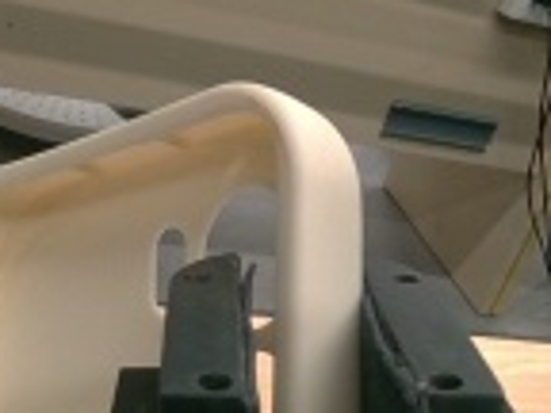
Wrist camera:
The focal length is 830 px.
Looking through the camera, the spot at pixel 403,200 is about 2.13 meters away.
In camera coordinates, the cream phone case at 47,319 has a depth of 0.15 meters.
Of the spot at pixel 17,147 and the spot at pixel 185,5, the one nearer the lens is the spot at pixel 185,5.
Judging by eye, the spot at pixel 40,304 is 0.15 meters from the camera.
Between the spot at pixel 40,304 and the spot at pixel 185,5, the distance is 1.21 meters.
Taking depth into account, the spot at pixel 17,147 and the cream phone case at 47,319 are 1.74 meters apart.
The spot at pixel 269,59 lies at roughly 1.39 meters from the camera.
The camera sees the spot at pixel 296,82 at a depth of 1.43 meters.
